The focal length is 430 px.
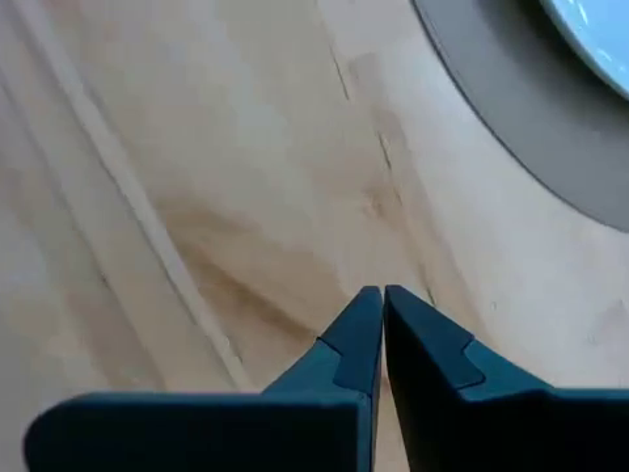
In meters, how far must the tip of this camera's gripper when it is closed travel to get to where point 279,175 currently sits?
0.077

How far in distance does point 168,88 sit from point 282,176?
49mm

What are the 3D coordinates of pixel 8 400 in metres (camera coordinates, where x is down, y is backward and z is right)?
(0.048, -0.133, -0.089)

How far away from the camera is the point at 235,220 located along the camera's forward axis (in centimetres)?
15.7

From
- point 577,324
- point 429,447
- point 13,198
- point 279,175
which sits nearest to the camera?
point 429,447

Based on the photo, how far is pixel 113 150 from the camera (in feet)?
0.481

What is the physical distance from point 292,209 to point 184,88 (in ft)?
0.187

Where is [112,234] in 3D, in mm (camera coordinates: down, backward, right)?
(-1, -145, -65)

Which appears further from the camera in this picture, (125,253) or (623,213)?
(623,213)

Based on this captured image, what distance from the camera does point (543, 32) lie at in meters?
0.211

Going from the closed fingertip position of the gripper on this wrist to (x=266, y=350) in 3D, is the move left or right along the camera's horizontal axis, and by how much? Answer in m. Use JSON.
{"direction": "left", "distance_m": 0.038}

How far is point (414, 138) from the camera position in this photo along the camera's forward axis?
183 mm

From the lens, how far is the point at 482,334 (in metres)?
0.187

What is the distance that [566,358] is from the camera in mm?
203

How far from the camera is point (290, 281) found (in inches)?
6.37

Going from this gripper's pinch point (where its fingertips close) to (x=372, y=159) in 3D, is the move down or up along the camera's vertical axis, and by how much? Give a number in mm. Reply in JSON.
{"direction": "up", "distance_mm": 51}

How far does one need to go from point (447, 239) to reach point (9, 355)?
161mm

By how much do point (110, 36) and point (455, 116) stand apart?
0.140 m

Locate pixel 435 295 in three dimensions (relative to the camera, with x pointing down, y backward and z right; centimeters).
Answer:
(2.6, -18.1, 5.3)

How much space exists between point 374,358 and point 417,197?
0.125 meters

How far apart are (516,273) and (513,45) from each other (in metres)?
0.114

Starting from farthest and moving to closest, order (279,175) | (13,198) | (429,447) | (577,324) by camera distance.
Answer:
(577,324) → (279,175) → (13,198) → (429,447)

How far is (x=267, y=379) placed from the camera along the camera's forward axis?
157mm

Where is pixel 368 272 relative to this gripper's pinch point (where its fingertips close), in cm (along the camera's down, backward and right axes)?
(-0.4, -6.4, 0.1)

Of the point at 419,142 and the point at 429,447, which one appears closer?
the point at 429,447

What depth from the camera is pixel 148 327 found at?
5.75 inches
